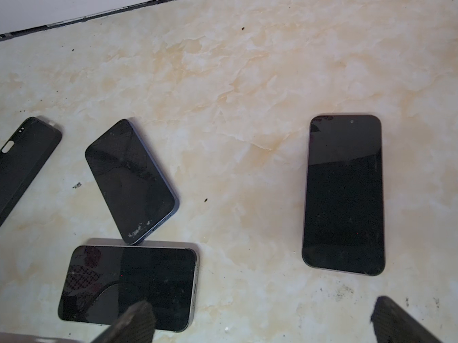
Looking at the angled dark phone at (344,203), how wide is it? Measure in cm.
=> ~6.9cm
From the image, estimate how long the angled dark phone at (344,203) really is. Measure in cm.
=> ~14.5cm
Let me check the distance from the angled dark phone at (344,203) to the black case at (13,169). Measure in cm.
=> ~43.9cm
checking depth order, the black case at (13,169) or the angled dark phone at (344,203) nearer the camera?
=> the angled dark phone
